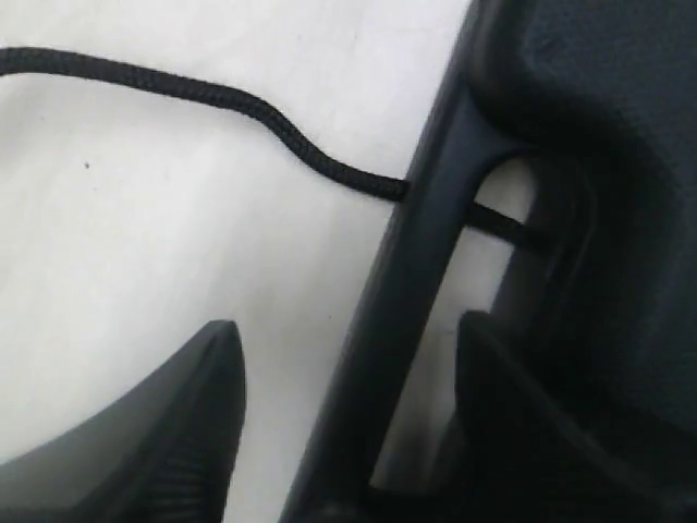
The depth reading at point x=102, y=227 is 16 centimetres.
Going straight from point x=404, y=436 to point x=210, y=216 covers 9 centimetres.
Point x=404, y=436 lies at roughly 16 centimetres from the camera.
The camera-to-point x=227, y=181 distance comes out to 16 centimetres.
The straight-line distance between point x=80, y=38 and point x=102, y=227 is 6 centimetres.
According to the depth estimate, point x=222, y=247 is 16 centimetres from the camera.
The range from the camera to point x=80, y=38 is 16 centimetres.
